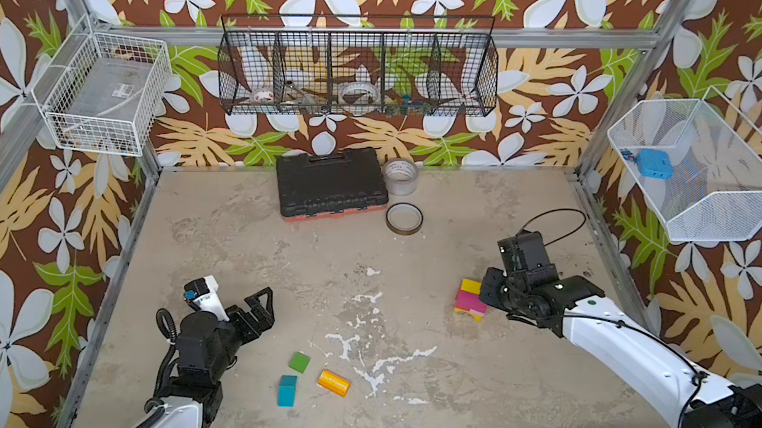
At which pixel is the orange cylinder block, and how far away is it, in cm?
(330, 381), 85.4 cm
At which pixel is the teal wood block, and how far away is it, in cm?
(287, 384), 86.6 cm
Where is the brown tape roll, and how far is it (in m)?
(404, 219), 1.113 m
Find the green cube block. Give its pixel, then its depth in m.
(299, 362), 0.895 m
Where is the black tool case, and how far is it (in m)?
(308, 187), 1.137 m
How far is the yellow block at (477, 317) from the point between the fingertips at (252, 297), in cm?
46.1
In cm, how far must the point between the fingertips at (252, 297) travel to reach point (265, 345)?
11.8
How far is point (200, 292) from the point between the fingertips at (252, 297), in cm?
13.2
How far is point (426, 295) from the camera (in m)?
0.992
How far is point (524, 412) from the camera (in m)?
0.835
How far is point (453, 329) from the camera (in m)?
0.933
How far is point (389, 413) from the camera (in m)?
0.836
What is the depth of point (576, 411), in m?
0.837
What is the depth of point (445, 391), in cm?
86.4
